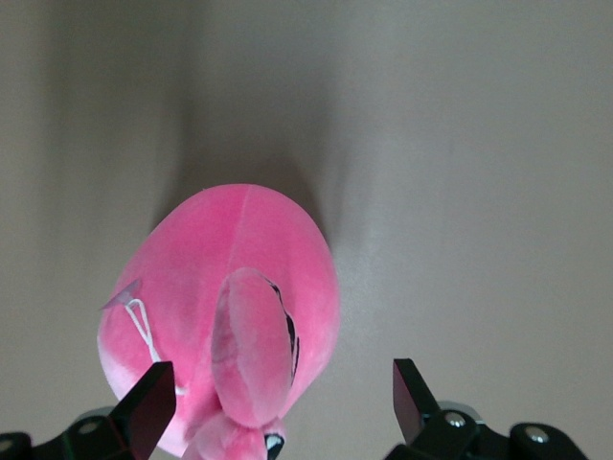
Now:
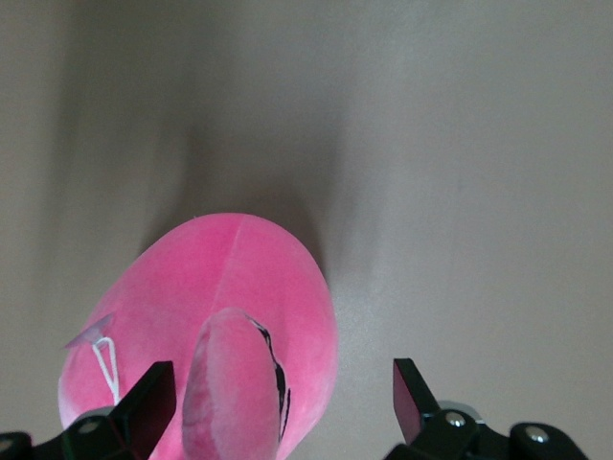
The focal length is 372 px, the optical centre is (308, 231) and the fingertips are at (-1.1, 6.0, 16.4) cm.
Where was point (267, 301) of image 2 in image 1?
[275, 262]
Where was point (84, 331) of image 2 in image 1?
[117, 294]
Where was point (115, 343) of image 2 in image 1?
[144, 303]
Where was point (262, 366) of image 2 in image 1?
[275, 314]
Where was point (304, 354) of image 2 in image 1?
[309, 307]
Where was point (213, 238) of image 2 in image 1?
[222, 207]
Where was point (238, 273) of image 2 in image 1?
[248, 238]
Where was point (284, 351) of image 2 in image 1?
[292, 304]
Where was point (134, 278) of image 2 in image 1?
[155, 246]
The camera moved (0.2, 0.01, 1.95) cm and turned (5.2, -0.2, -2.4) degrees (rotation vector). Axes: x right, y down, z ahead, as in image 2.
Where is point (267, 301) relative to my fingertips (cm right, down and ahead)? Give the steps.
Match in image 1: (275, 262)
Lens distortion: small
Without the rotation = (275, 262) rotated by (-5.2, 0.2, 2.4) degrees = (274, 295)
Shift in x = 274 - 267 = 7 px, too small to triangulate
Depth ≈ 17.7 cm
Right of the camera = (x - centre x) · depth / focal length = (267 - 308) · 17.7 / 372 = -2.0 cm
Down from the camera = (y - centre y) · depth / focal length = (301 - 231) · 17.7 / 372 = 3.3 cm
Offset = (right, down, depth) - fingertips = (-2.0, 3.3, 17.7) - (-1.1, 6.0, 16.4) = (-0.9, -2.7, 1.3) cm
Would the fingertips close on that exact spot? no
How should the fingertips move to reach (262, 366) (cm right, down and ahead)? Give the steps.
Match in image 1: (275, 314)
Lens distortion: small
Without the rotation = (275, 314) rotated by (-5.2, 0.2, 2.4) degrees = (271, 349)
Shift in y = 349 - 366 = -17 px
Pixels from centre = 349 - 231 = 118 px
Depth = (focal length · move down - pixels from centre · move ahead) / shift = (372 · 0.01 - 118 · 1.95) / (-17) = (3.72 - 230.1) / (-17) = -226.38 / (-17) = 13.3 cm
Right of the camera = (x - centre x) · depth / focal length = (262 - 308) · 13.3 / 372 = -1.6 cm
Down from the camera = (y - centre y) · depth / focal length = (366 - 231) · 13.3 / 372 = 4.8 cm
Offset = (right, down, depth) - fingertips = (-1.6, 4.8, 13.3) - (-1.1, 6.0, 16.4) = (-0.5, -1.2, -3.1) cm
Would the fingertips close on that exact spot? maybe
